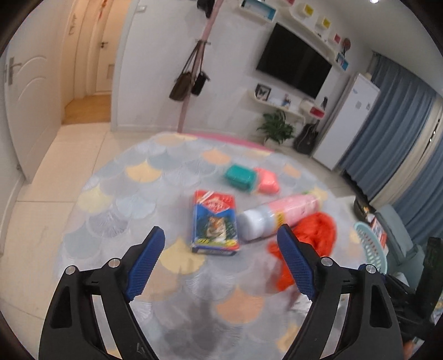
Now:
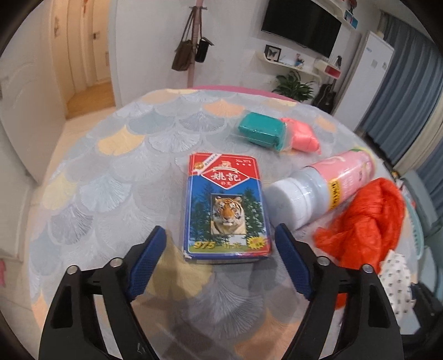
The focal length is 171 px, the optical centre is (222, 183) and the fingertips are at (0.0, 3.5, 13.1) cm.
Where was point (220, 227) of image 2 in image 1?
[211, 232]
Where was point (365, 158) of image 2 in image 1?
[310, 199]
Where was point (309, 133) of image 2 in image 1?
[272, 180]
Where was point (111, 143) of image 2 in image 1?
[137, 172]
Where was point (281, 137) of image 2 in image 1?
[252, 182]
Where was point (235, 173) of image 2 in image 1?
[221, 204]
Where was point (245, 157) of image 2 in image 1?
[228, 195]
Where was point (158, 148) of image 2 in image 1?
[172, 181]
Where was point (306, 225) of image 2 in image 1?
[262, 238]
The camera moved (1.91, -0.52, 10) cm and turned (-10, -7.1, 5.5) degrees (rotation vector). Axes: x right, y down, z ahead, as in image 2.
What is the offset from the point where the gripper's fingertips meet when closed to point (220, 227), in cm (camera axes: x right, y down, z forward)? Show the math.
Same point in image 1: (211, 232)
Lens distortion: small
With the camera's turn undone = (211, 232) rotated by (10, 7.1, -5.5) degrees = (235, 201)
Disparity in y = 201 - 227 = -26 px
Pixels from centre = 201 - 183 = 18 px
Depth = (focal length × move down - pixels from centre × move ahead) / disparity = (171 × (-0.52) - 18 × 10) / (-26) = (-88.92 - 180) / (-26) = -268.92 / (-26) = 10.3 cm
Right of the camera = (x - centre x) × depth / focal length = (220 - 222) × 10.3 / 171 = -0.1 cm
Down from the camera = (y - centre y) × depth / focal length = (227 - 183) × 10.3 / 171 = 2.7 cm
Offset = (right, down, depth) - fingertips = (-0.1, 2.7, 10.3) - (0.0, 3.5, 13.1) = (-0.1, -0.8, -2.8) cm
Between the fingers? maybe
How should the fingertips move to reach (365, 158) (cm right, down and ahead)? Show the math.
Same point in image 1: (310, 199)
Lens distortion: too large to triangulate
Depth by eye ≈ 14.4 cm
Right of the camera ≈ 16.5 cm
Down from the camera ≈ -2.8 cm
Offset = (right, down, depth) - fingertips = (16.5, -2.8, 14.4) - (0.0, 3.5, 13.1) = (16.5, -6.3, 1.3) cm
Between the fingers? no
